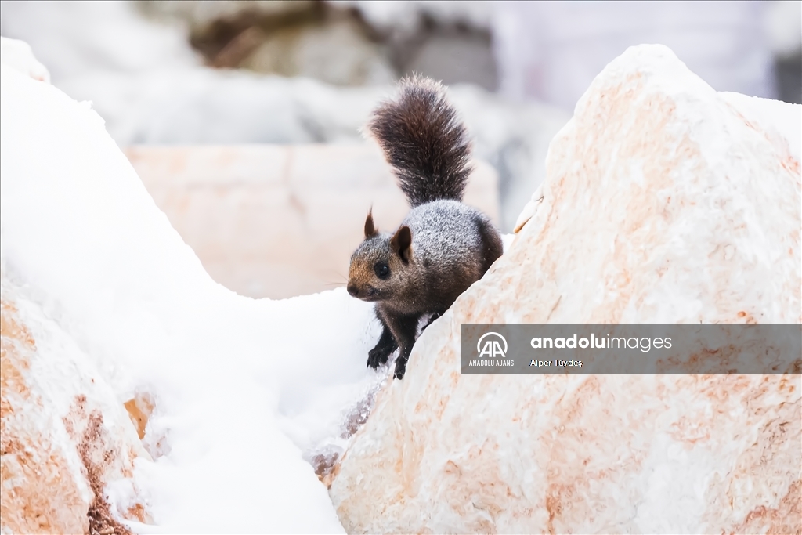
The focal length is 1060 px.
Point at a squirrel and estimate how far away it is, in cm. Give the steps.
Position in the image: (428, 226)
Edge pixels: (402, 377), (433, 81)
Span in the image = √((433 - 402)² + (377 - 81)²) = 298 px
Physical span ≈ 24.0 cm
Depth = focal length · physical span / span in the image = 1060 · 24.0 / 298 = 85.4 cm
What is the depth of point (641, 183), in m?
0.678
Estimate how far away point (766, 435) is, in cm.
64.8
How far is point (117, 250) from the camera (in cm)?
78.3
